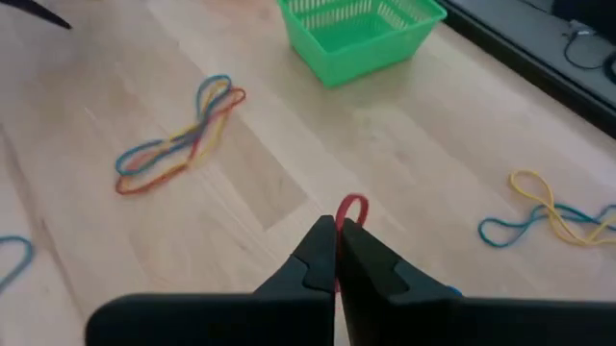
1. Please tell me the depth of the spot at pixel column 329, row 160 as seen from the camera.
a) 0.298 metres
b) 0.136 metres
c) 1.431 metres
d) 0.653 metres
a
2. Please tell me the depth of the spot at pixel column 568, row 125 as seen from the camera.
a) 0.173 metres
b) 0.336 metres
b
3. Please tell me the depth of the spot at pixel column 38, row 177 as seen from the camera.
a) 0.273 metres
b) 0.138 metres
a
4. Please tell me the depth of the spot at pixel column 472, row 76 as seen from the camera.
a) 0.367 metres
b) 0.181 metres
a
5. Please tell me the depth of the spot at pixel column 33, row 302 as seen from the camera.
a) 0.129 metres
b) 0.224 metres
b
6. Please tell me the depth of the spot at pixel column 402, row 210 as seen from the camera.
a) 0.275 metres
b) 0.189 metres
a
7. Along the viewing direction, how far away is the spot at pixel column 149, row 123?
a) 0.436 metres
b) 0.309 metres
b
